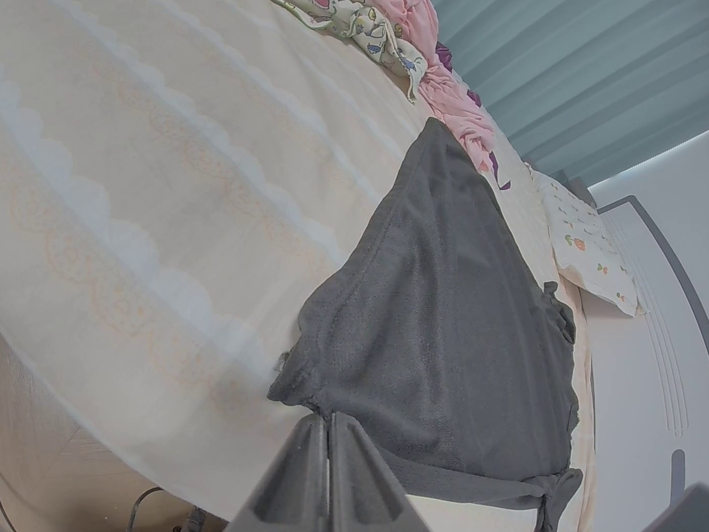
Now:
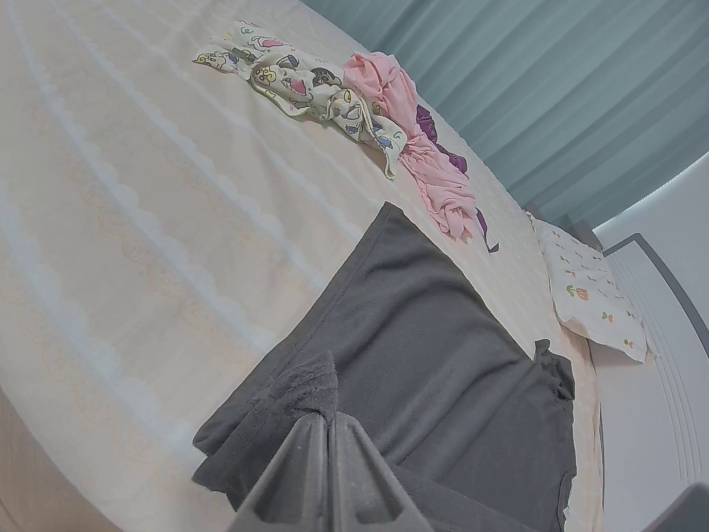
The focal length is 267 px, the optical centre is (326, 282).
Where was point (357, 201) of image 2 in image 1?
[387, 115]
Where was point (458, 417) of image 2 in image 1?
[493, 335]
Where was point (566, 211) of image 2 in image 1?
[562, 167]
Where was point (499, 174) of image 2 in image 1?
[499, 123]
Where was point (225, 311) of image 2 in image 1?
[277, 198]
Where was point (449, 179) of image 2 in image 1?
[468, 110]
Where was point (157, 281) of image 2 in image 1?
[196, 159]
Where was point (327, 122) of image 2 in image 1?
[347, 40]
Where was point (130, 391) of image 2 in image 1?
[169, 286]
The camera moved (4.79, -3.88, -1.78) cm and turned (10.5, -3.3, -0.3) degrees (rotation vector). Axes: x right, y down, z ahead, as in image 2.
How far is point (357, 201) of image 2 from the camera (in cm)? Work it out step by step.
Match in image 1: (387, 115)
Lens distortion: too large to triangulate
Depth ≈ 30.6 cm
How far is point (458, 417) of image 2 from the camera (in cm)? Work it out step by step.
Match in image 1: (493, 335)
Lens distortion: too large to triangulate
Depth ≈ 23.1 cm
